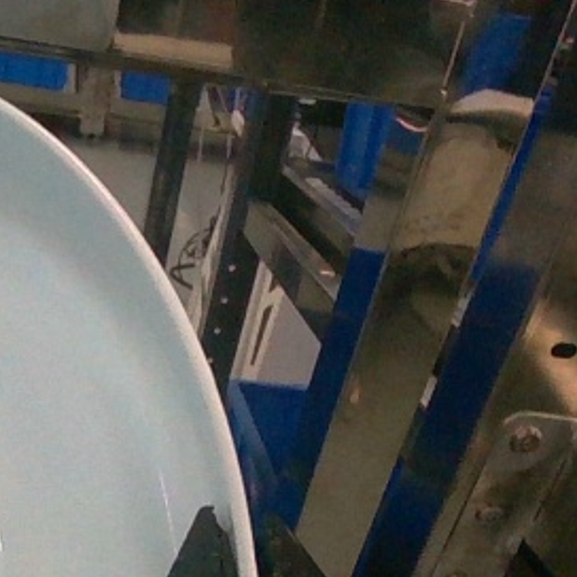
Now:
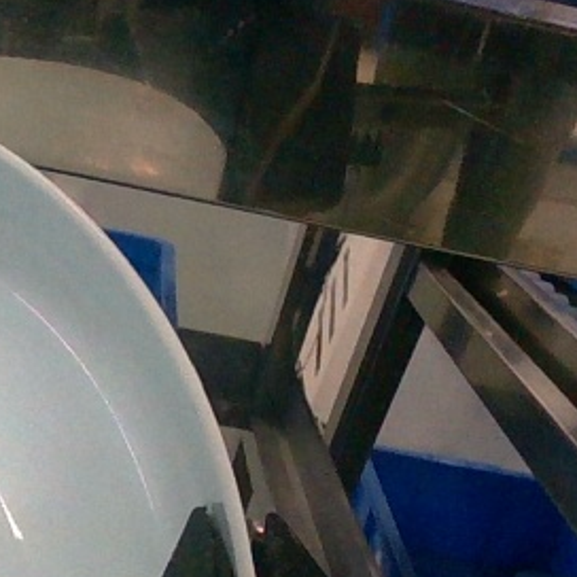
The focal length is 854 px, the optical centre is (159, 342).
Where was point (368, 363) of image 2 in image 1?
[219, 295]
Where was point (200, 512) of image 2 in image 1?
on the gripper
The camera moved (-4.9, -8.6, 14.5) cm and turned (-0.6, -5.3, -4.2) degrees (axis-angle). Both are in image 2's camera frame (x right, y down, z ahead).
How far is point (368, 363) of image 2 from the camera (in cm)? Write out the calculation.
Same point in image 1: (219, 295)
Lens distortion: small
Without the rotation = (219, 295) rotated by (0.6, 5.3, 4.2) degrees = (303, 293)
Parallax in y = 293 - 363 = -70 px
Pixels from centre = 293 - 342 = -49 px
Depth = (focal length * move down - pixels from centre * move ahead) / parallax = (854 * (-8.6) - (-49) * 14.5) / (-70) = (-7344.4 - (-710.5)) / (-70) = -6633.9 / (-70) = 94.8 cm
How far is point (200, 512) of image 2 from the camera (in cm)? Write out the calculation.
Same point in image 1: it moves with the camera, so can't triangulate
Depth by eye: about 8.9 cm
